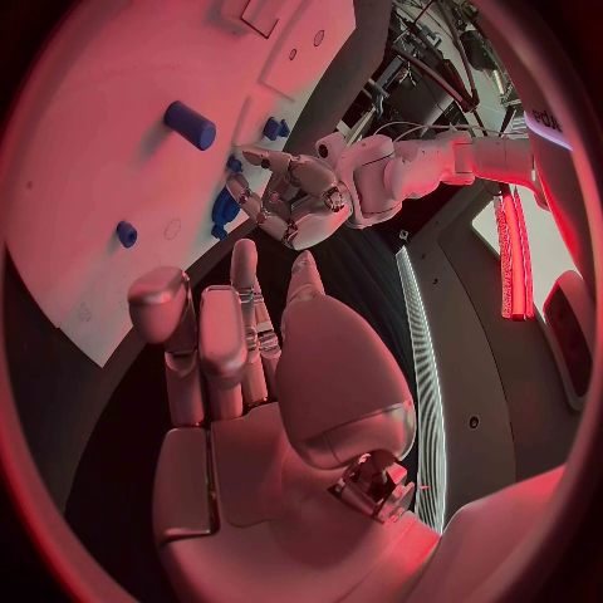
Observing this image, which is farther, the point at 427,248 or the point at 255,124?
the point at 427,248

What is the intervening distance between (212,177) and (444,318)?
2.107 metres

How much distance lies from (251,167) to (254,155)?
70 millimetres

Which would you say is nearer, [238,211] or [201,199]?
[201,199]

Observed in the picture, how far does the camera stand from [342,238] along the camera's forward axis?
161.2 centimetres

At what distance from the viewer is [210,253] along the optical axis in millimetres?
325

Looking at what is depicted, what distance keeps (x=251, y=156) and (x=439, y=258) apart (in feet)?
8.377

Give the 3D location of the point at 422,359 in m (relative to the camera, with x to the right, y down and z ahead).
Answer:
(1.314, 0.489, 1.441)

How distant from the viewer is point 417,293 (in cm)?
190.0

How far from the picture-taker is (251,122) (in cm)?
15.3

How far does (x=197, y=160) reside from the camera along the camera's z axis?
13.0cm

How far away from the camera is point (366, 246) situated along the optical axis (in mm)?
1889

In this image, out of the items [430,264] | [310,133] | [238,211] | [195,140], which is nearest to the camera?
[195,140]

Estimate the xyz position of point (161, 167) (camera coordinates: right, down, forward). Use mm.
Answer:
(-111, -88, 95)

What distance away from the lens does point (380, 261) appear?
1.973 metres

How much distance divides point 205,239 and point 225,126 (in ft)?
0.509

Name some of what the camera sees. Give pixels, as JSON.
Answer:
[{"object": "small blue peg", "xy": [126, 233]}, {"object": "blue cylinder", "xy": [189, 124]}]

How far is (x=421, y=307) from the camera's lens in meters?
1.758
